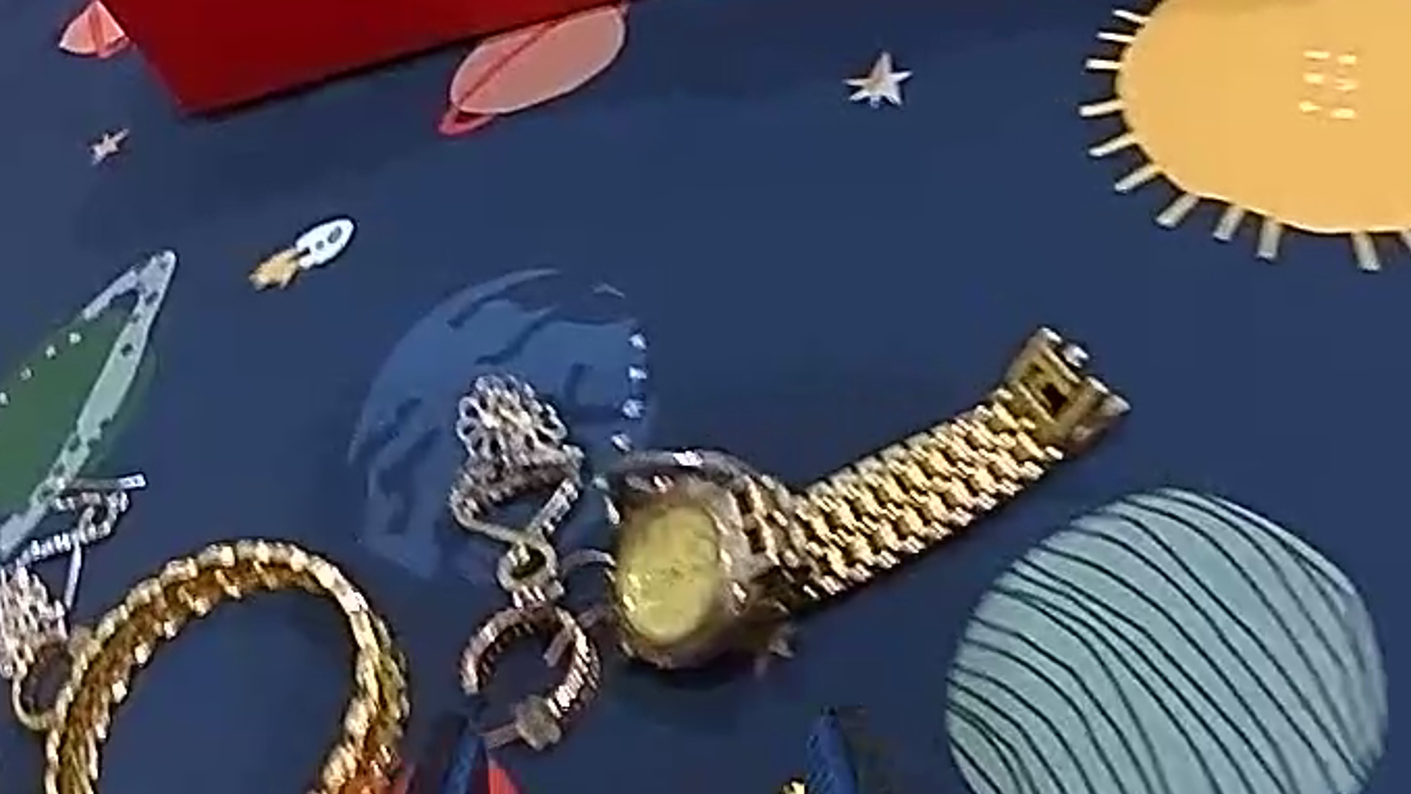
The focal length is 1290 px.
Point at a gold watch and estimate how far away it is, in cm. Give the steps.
Location: (724, 553)
Edges: (611, 579), (1111, 425)
Apparent span = √((1111 - 611)² + (579 - 425)²) = 523 px
Real span ≈ 6.4 cm
Distance from the camera = focal length × real span / apparent span = 1290 × 6.4 / 523 = 15.8 cm
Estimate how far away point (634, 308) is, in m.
0.191
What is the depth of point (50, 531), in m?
0.212
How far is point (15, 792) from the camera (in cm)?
18.3
